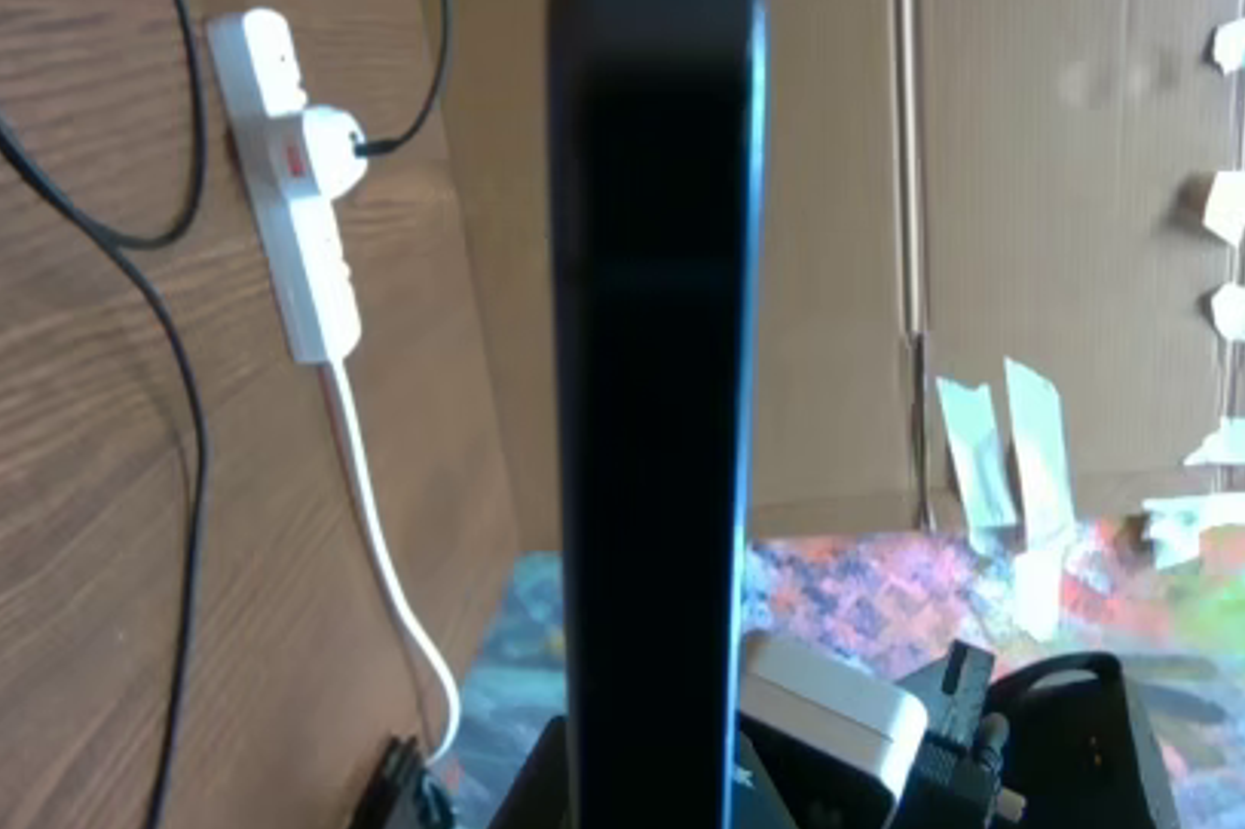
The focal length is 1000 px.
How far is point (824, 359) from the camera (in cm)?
100.6
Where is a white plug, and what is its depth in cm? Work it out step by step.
Location: (298, 139)
Endpoints: (264, 9), (351, 347)
Apparent size = sqrt((351 - 264)^2 + (347 - 9)^2) = 349 px
Physical size: about 20.3 cm
Depth = focal length * physical size / apparent size = 1000 * 20.3 / 349 = 58.2 cm
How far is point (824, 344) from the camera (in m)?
1.001
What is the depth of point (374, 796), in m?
0.661
